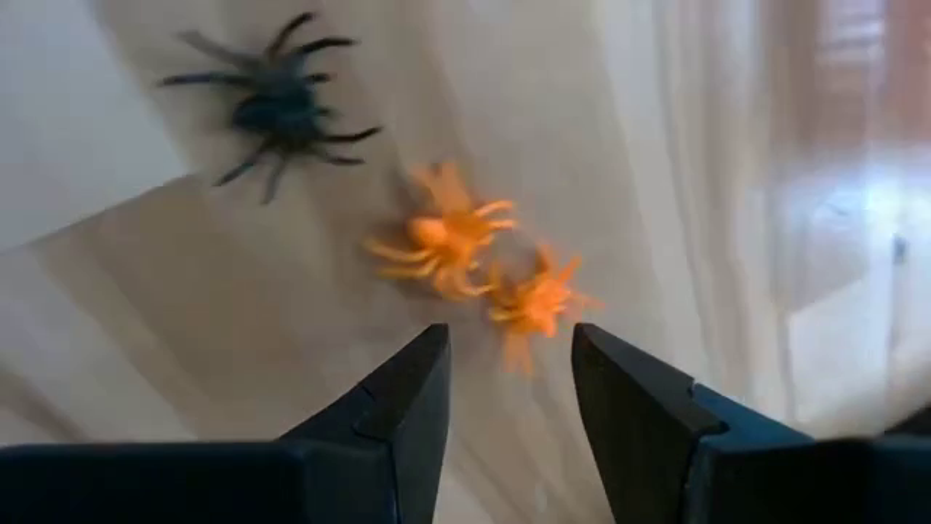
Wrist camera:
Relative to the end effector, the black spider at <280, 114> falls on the left.
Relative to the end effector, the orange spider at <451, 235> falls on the left.
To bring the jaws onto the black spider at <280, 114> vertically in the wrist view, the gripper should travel 5 cm up.
